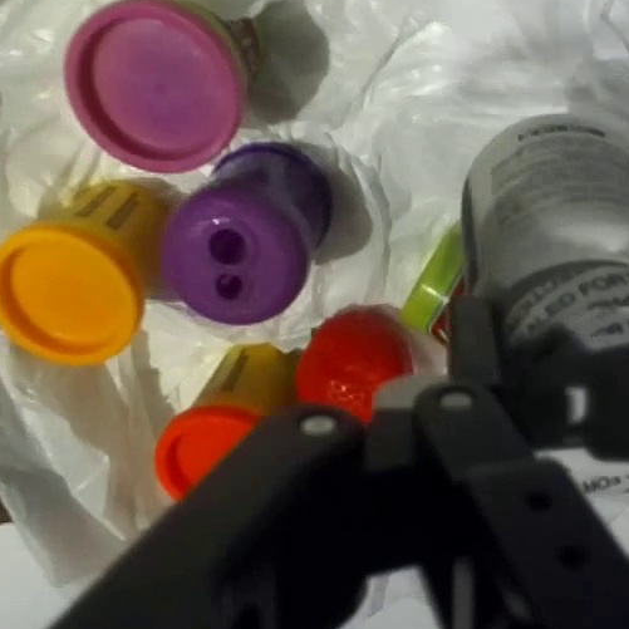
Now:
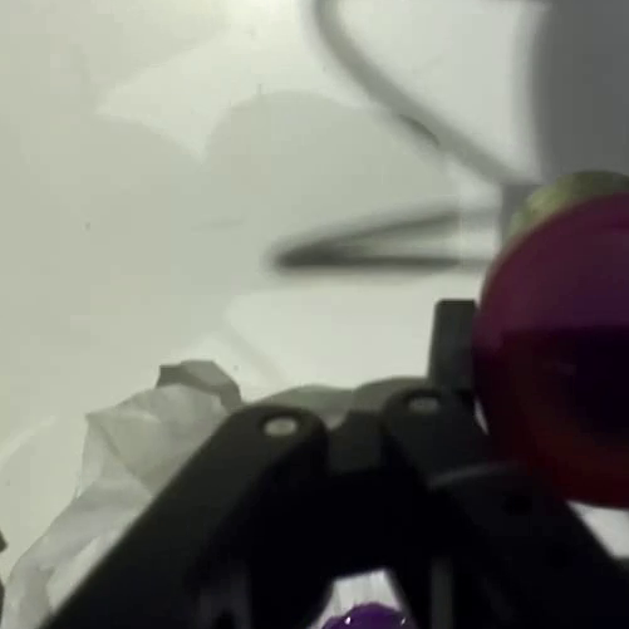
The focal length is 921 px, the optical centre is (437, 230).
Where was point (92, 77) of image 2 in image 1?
out of view
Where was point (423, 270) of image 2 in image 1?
out of view
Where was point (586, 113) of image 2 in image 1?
out of view
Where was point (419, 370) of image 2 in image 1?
out of view
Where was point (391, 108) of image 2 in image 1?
out of view
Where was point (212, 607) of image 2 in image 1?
on the gripper
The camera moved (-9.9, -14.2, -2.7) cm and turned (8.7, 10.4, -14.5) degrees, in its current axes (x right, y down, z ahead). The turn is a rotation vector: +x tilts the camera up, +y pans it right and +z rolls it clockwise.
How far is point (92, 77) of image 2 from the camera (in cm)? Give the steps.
Same point in image 1: out of view, so can't triangulate
Depth ≈ 28.3 cm
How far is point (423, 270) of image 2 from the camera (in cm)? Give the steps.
Same point in image 1: out of view, so can't triangulate
Depth ≈ 30.1 cm
